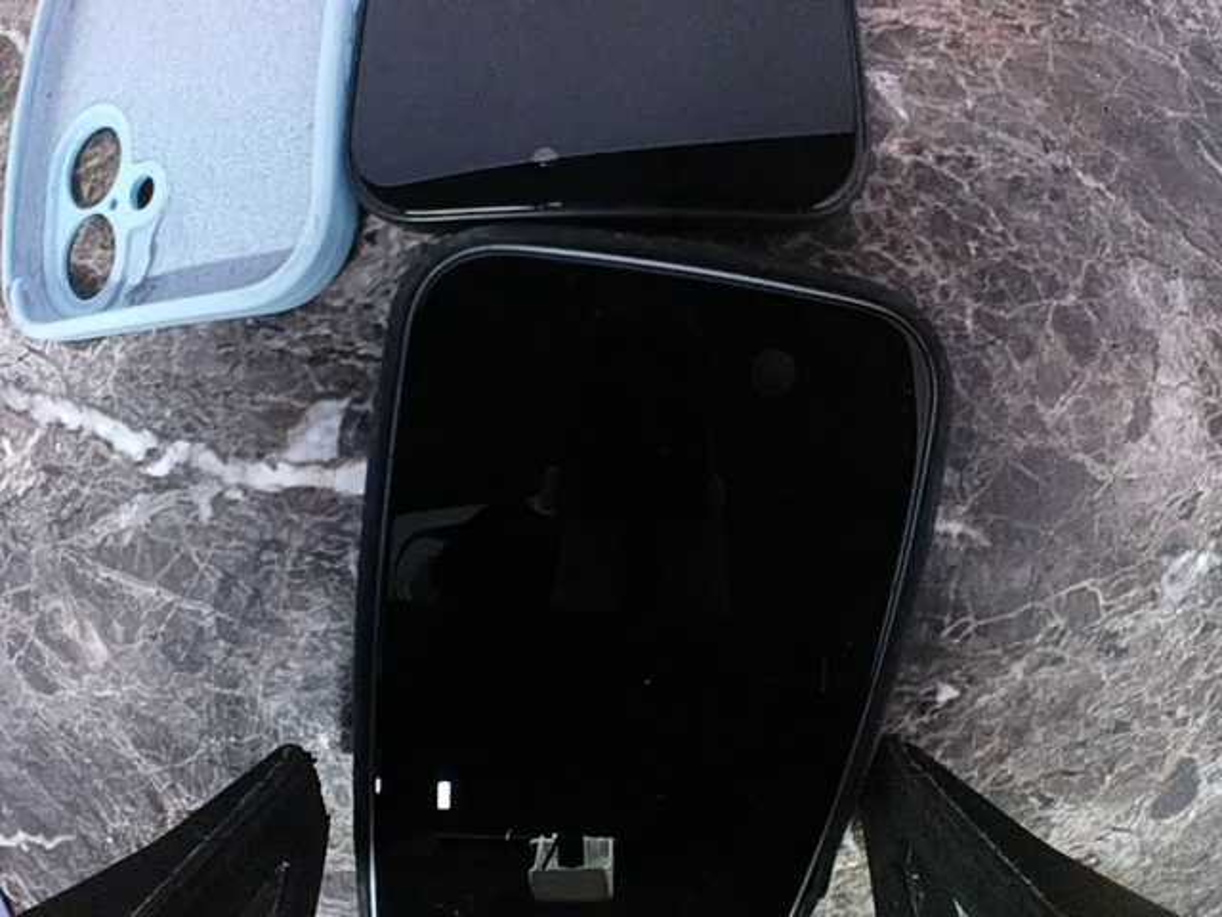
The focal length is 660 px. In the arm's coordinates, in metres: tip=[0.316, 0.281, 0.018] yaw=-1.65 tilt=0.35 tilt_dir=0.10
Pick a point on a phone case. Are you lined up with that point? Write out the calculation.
Phone case: at (226, 209)
Where the gripper would land: (595, 792)
Offset right in the image ≈ -0.056 m
Offset up in the image ≈ 0.092 m
Image right, in the arm's axes = (cos(yaw), sin(yaw)) = (cos(-1.65), sin(-1.65)) = (-0.079, -0.997)
Image up, in the arm's axes = (-sin(yaw), cos(yaw)) = (0.997, -0.079)
Move = offset right × image right + offset up × image up = -0.056 × (-0.079, -0.997) + 0.092 × (0.997, -0.079) = (0.096, 0.049) m
Goal = tip + move = (0.316, 0.281) + (0.096, 0.049) = (0.412, 0.330) m
Length of the move = √(0.096² + 0.049²) = 0.108 m
Lined up (within 0.02 m)? 0.108 ≥ 0.02, so no
